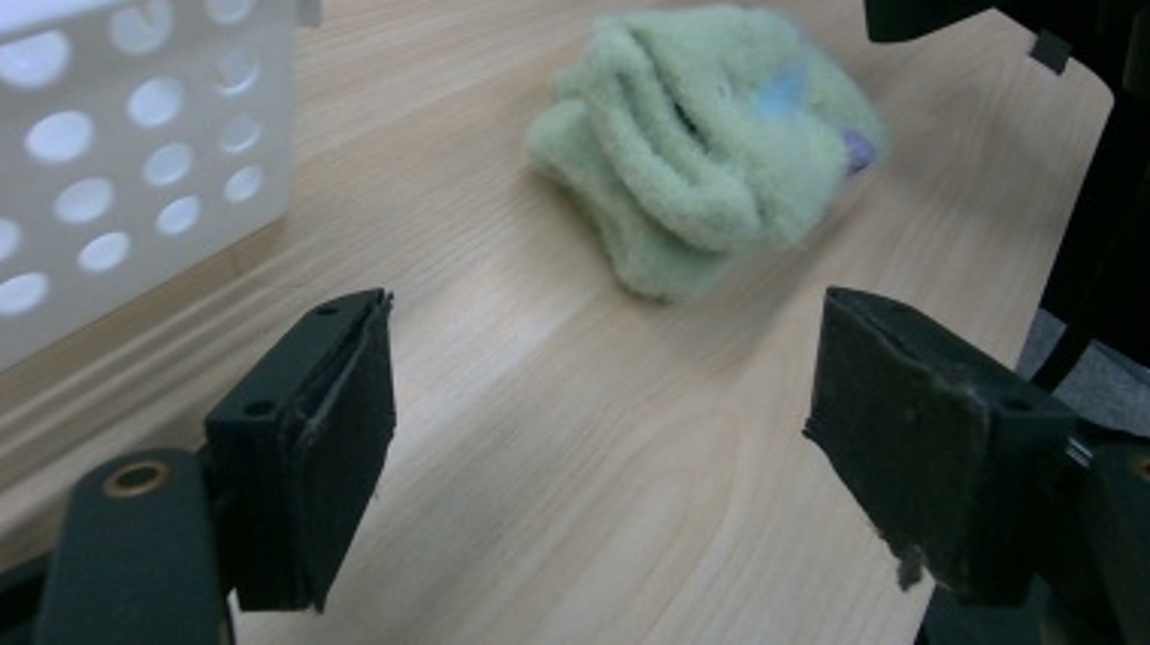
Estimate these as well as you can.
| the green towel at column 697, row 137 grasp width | 0.071 m. |
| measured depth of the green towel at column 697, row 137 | 0.161 m. |
